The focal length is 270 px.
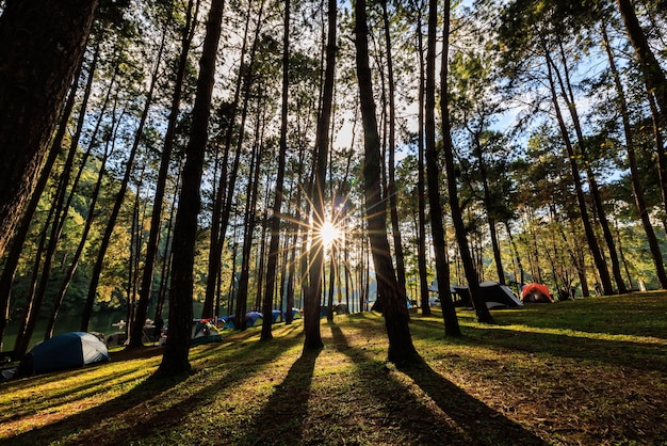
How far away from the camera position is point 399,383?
165 inches

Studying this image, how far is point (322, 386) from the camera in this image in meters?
4.47

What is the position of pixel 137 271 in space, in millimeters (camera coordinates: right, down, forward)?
(-17463, 4330, 24547)

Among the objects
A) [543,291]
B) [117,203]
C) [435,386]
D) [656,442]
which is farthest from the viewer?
[543,291]

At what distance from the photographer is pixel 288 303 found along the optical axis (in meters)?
20.8

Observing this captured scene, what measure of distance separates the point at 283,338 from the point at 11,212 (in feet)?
36.5

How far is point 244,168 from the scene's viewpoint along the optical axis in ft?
81.1

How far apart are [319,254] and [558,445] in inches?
267

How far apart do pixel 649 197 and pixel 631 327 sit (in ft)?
65.7

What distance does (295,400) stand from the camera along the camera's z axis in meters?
3.96

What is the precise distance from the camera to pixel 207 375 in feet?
19.2

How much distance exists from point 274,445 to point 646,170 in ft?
26.6

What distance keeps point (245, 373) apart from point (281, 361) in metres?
1.31

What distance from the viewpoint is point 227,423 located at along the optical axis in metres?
3.36

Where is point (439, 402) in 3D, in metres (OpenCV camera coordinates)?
(1.30, 2.19, 3.36)

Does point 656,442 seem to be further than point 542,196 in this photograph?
No

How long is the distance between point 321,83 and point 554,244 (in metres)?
26.5

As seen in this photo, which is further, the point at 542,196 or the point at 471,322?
the point at 542,196

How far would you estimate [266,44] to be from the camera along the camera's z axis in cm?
1439

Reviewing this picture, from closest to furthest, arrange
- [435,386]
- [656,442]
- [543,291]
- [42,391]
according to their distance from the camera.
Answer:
1. [656,442]
2. [435,386]
3. [42,391]
4. [543,291]

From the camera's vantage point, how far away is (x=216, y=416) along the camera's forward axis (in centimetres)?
358

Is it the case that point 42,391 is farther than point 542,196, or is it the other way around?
point 542,196

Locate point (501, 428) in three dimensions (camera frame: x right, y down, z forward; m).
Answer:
(1.62, 1.98, 2.65)
